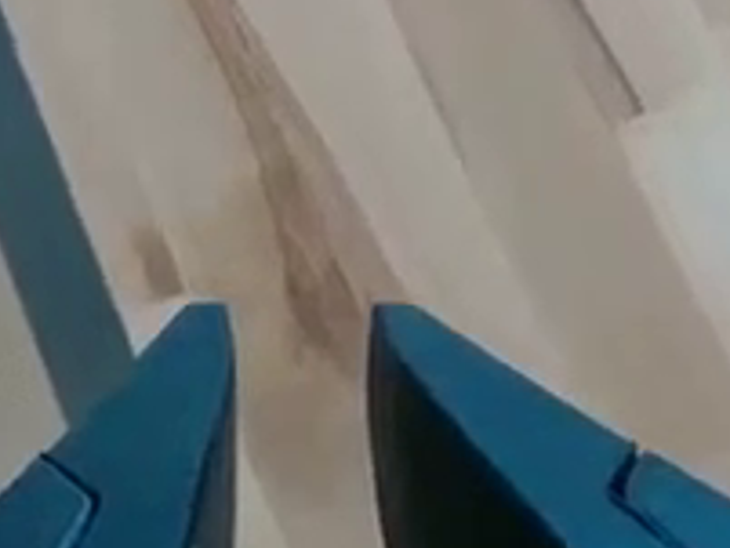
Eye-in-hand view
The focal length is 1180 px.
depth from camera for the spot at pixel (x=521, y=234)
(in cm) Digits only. 34.5
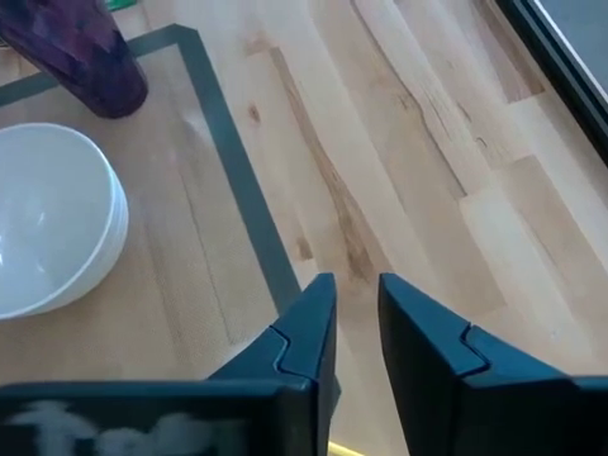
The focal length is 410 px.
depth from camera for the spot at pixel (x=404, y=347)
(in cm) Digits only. 8.4
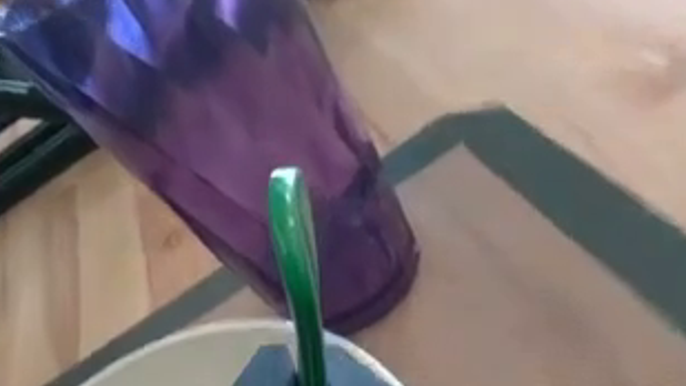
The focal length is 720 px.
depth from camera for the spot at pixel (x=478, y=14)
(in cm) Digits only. 40.1
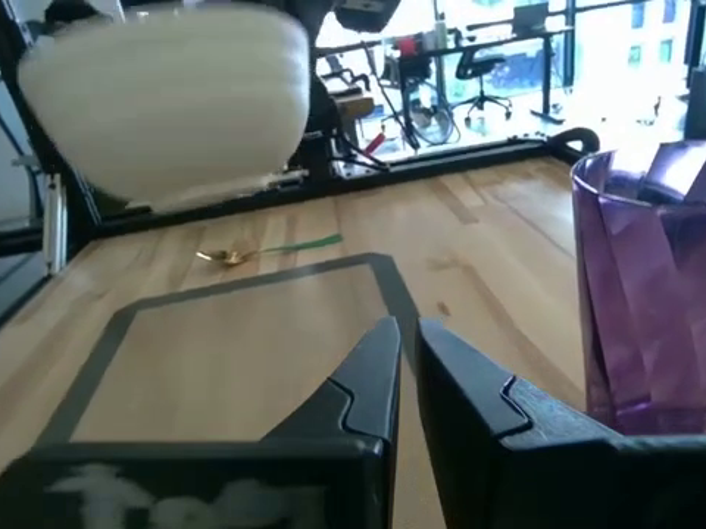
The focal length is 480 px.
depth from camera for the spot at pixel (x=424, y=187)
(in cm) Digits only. 70.1
